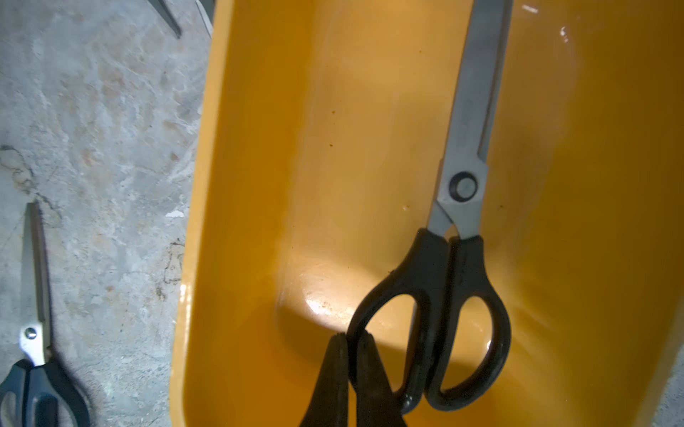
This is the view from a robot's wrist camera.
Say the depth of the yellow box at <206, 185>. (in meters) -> Close to 0.081 meters.
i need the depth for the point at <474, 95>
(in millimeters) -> The point at <474, 95> sits about 73 millimeters away.
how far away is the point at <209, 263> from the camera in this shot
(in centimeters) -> Roughly 9.0 centimeters.
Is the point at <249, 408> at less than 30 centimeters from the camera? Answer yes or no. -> yes
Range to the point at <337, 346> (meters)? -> I'd estimate 0.085 meters.
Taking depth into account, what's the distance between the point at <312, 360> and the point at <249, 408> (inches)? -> About 1.7 inches.
